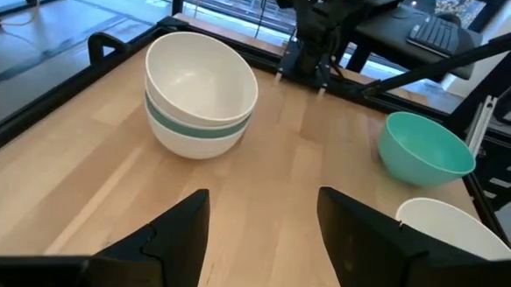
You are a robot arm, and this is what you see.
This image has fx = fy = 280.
Which way should the teal bowl at (429,164) slide to reach the farther side edge of the photo, right or left? -> left
Placing a thin print of this photo face up on a lightbox and looking down, which side would the teal bowl at (429,164) appear on: left or right? -> right
